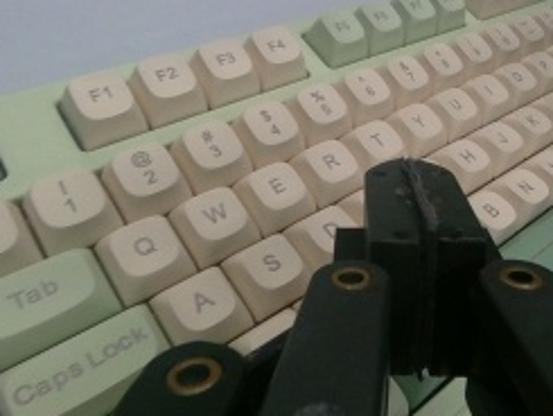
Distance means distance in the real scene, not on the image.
Query: distance the spot at (457, 362) and the spot at (82, 62)
Result: Approx. 18.3 centimeters.
Query: How much distance separates the camera from the spot at (66, 272)?
Result: Approx. 11.5 centimeters.
Query: Please estimate how far the spot at (95, 256) lies from the spot at (396, 191).
Result: Approx. 7.5 centimeters.
